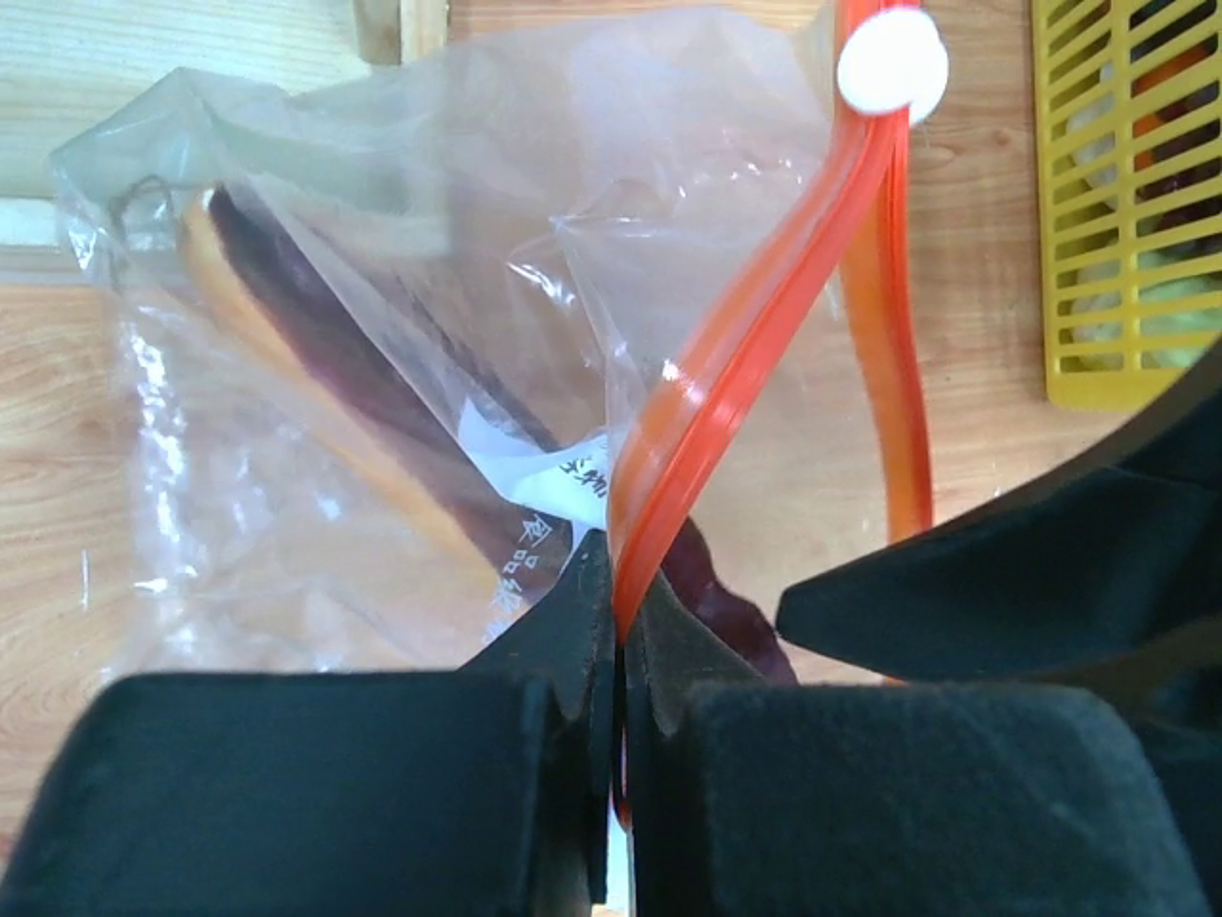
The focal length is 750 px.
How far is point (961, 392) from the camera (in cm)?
38.8
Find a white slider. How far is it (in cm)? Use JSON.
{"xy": [892, 65], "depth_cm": 12.1}
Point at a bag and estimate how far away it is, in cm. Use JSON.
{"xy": [464, 306], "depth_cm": 32.8}
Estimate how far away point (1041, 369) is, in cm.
40.0
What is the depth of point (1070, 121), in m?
0.37
